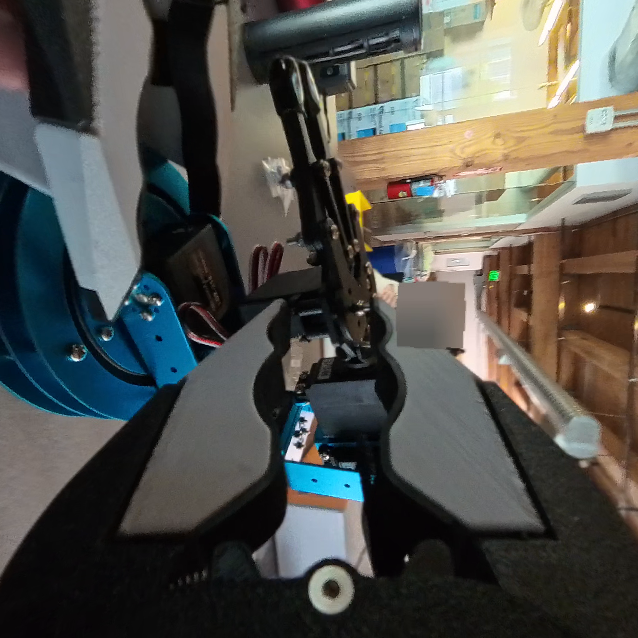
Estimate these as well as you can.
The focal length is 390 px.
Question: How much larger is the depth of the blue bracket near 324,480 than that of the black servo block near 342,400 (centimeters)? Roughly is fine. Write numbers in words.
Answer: three centimetres

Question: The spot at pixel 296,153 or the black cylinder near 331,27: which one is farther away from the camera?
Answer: the black cylinder near 331,27

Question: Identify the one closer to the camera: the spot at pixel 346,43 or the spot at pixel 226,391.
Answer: the spot at pixel 226,391

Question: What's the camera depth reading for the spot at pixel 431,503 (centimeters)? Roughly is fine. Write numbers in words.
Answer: six centimetres

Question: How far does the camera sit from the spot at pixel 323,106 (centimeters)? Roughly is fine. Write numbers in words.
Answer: sixty-six centimetres

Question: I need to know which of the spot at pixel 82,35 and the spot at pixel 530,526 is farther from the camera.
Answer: the spot at pixel 82,35

